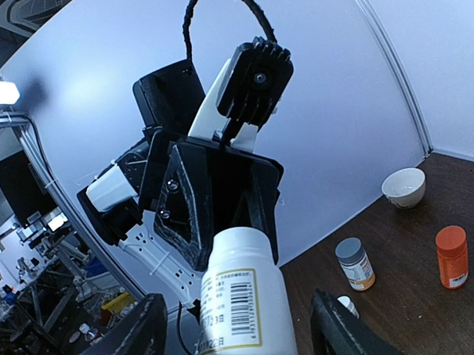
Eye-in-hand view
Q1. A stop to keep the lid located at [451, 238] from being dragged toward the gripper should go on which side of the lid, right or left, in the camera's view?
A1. Left

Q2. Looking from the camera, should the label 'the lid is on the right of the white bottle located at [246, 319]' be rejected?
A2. No

